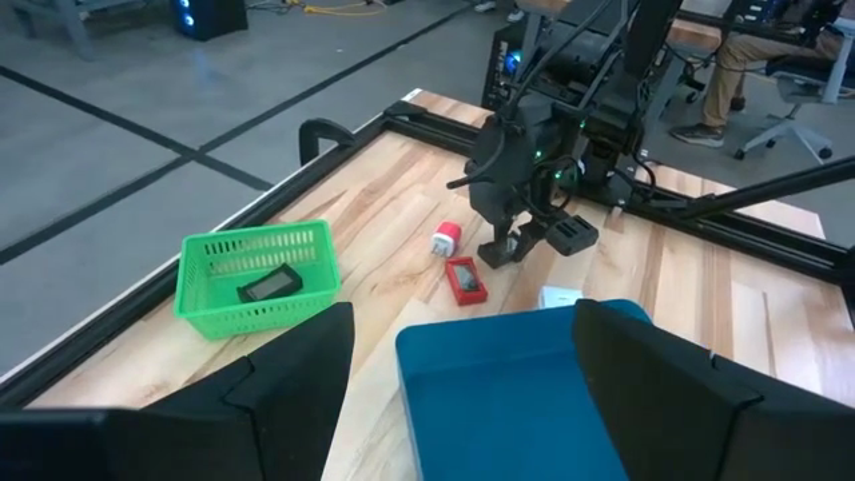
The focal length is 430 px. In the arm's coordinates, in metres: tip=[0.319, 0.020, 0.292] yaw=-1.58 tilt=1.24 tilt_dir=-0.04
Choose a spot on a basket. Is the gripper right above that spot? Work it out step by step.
Basket: pixel (230, 258)
Where the gripper would land: below the picture
Gap right in the picture ≈ -0.213 m
Gap up in the picture ≈ 0.296 m
Picture right, in the arm's axes = (cos(yaw), sin(yaw)) = (cos(-1.58), sin(-1.58)) = (-0.009, -1.000)
Picture up, in the arm's axes = (-sin(yaw), cos(yaw)) = (1.000, -0.009)
Move = gap right · picture right + gap up · picture up = -0.213 · (-0.009, -1.000) + 0.296 · (1.000, -0.009) = (0.298, 0.210) m
Target = tip + move = (0.319, 0.020) + (0.298, 0.210) = (0.617, 0.230) m
Length of the move = √(0.298² + 0.210²) = 0.365 m
Lined up (within 0.02 m)? 0.365 ≥ 0.02, so no
